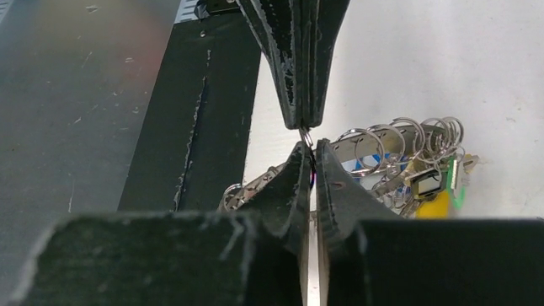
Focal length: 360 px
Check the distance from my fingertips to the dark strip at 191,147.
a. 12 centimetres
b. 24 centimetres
b.
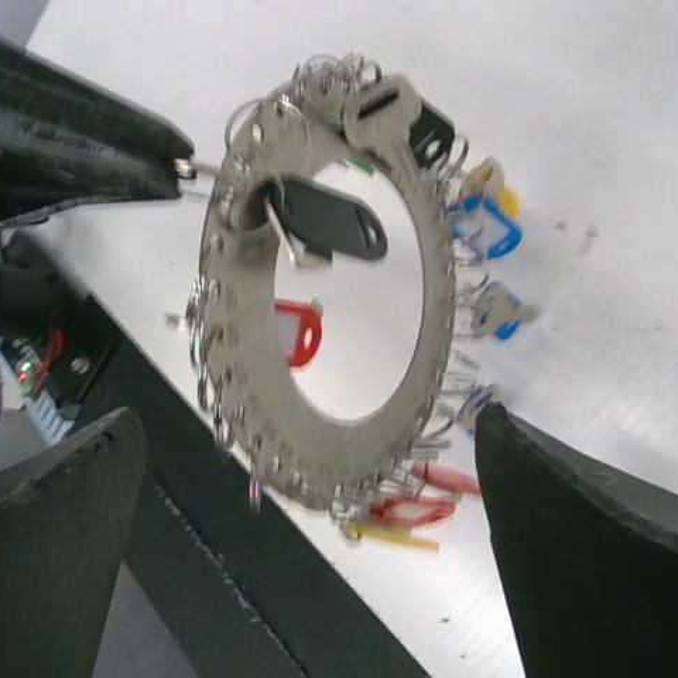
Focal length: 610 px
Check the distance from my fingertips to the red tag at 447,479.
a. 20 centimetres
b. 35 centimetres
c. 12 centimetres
a.
